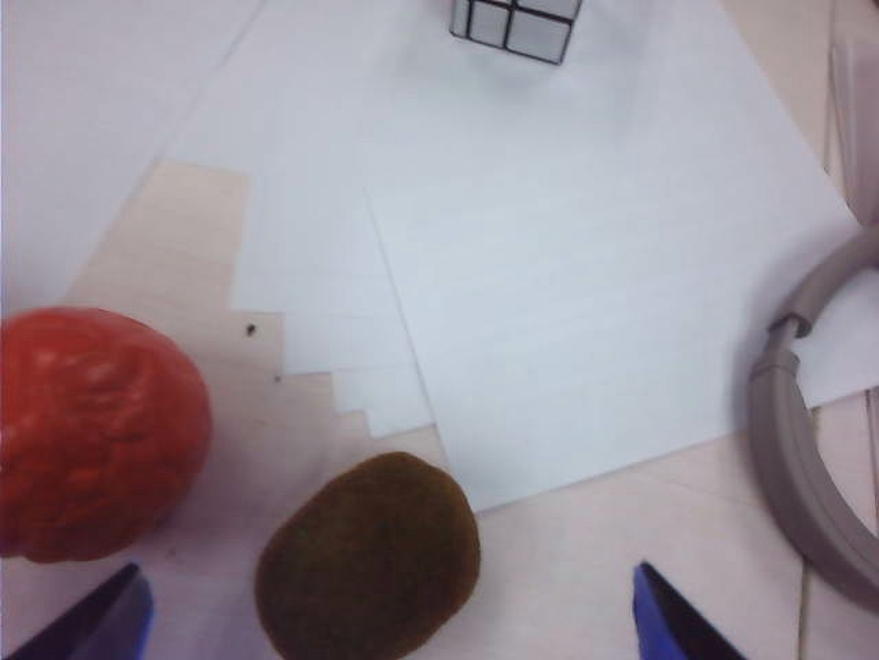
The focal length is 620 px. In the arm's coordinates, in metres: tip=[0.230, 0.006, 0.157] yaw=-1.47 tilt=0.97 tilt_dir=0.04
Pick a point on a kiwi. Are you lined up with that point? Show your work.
Kiwi: at (368, 557)
Spot straight below the gripper: (392, 585)
Error right in the picture: about -0.007 m
Error up in the picture: about 0.007 m
Picture right, in the arm's axes = (cos(yaw), sin(yaw)) = (cos(-1.47), sin(-1.47)) = (0.101, -0.995)
Picture up, in the arm's axes = (-sin(yaw), cos(yaw)) = (0.995, 0.101)
Move = error right * picture right + error up * picture up = -0.007 * (0.101, -0.995) + 0.007 * (0.995, 0.101) = (0.006, 0.008) m
Goal = tip + move = (0.230, 0.006) + (0.006, 0.008) = (0.236, 0.014) m
Distance to move = sqrt(0.006^2 + 0.008^2) = 0.010 m
Lined up (within 0.02 m)? 0.010 < 0.02, so yes
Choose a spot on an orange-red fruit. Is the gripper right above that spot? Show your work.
Orange-red fruit: at (96, 433)
Spot straight below the gripper: (392, 585)
Error right in the picture: about -0.078 m
Error up in the picture: about 0.034 m
Picture right, in the arm's axes = (cos(yaw), sin(yaw)) = (cos(-1.47), sin(-1.47)) = (0.101, -0.995)
Picture up, in the arm's axes = (-sin(yaw), cos(yaw)) = (0.995, 0.101)
Move = error right * picture right + error up * picture up = -0.078 * (0.101, -0.995) + 0.034 * (0.995, 0.101) = (0.026, 0.081) m
Goal = tip + move = (0.230, 0.006) + (0.026, 0.081) = (0.256, 0.087) m
Distance to move = sqrt(0.026^2 + 0.081^2) = 0.085 m
Lined up (within 0.02 m)? 0.085 >= 0.02, so no
